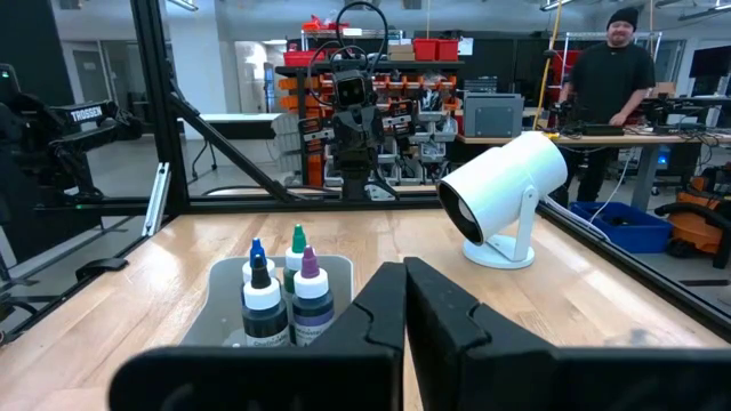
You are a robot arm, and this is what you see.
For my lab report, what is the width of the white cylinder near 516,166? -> 0.086 m
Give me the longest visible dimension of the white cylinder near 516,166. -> 0.170 m
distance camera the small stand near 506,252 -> 0.529 m
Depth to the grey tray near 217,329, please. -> 0.388 m
